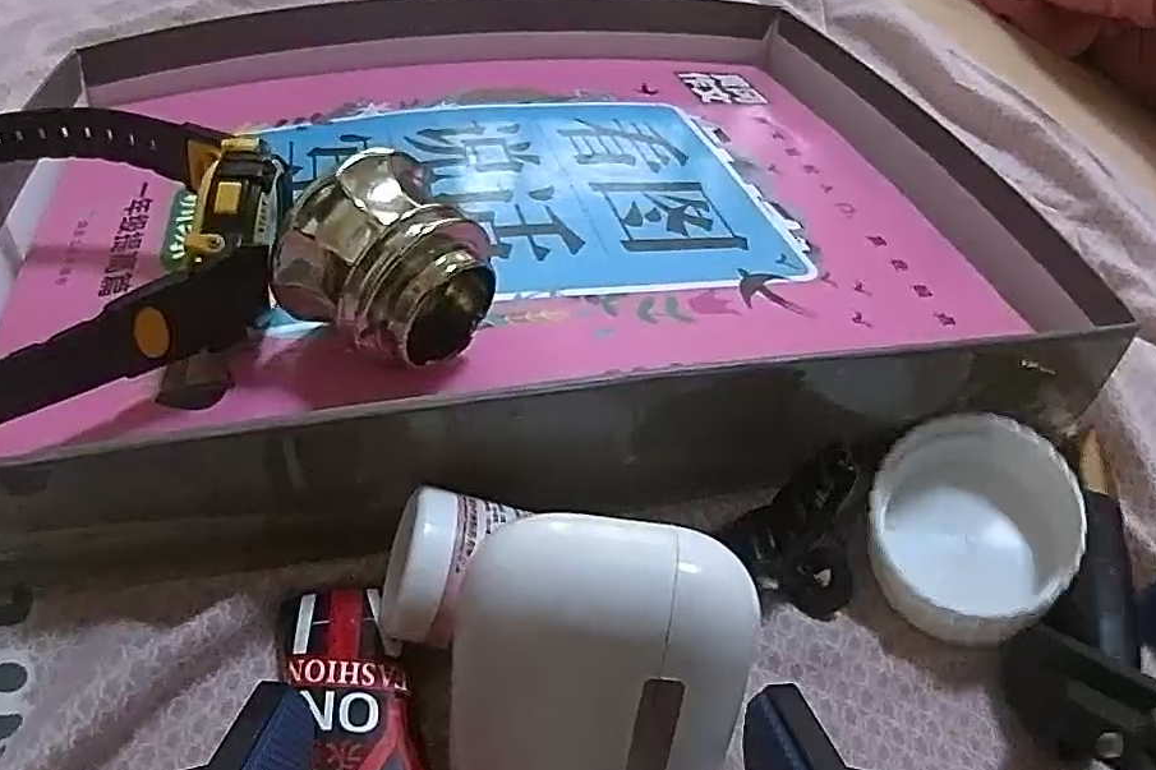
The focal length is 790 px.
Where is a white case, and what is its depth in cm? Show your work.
Location: (600, 663)
Endpoints: (448, 667), (741, 704)
Apparent span = √((741 − 448)² + (704 − 667)²) = 295 px
Actual span ≈ 4.3 cm
Distance from the camera = focal length × actual span ÷ apparent span = 790 × 4.3 ÷ 295 = 11.5 cm
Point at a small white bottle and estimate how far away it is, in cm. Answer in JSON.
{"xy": [428, 561], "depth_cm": 12.4}
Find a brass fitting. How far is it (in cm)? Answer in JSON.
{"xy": [383, 267], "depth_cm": 14.4}
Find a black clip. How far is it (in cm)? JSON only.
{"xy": [805, 535], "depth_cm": 14.9}
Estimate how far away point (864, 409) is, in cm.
15.4
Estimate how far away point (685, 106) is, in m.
0.27
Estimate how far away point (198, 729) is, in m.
0.12
